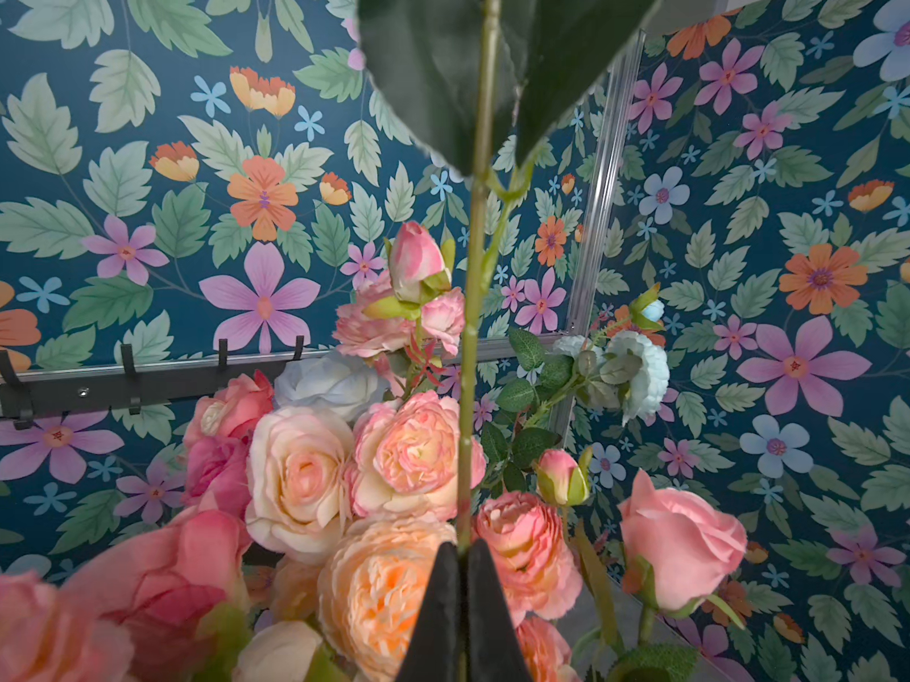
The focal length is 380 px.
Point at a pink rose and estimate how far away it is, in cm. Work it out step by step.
Location: (687, 538)
Edge pixels: (654, 586), (698, 496)
Apparent size = √((698 − 654)² + (586 − 496)²) = 100 px
Physical size ≈ 4.8 cm
Depth = focal length × physical size ÷ apparent size = 380 × 4.8 ÷ 100 = 18.2 cm
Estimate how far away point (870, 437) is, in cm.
51.5
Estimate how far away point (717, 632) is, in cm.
67.6
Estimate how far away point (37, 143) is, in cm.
32.4
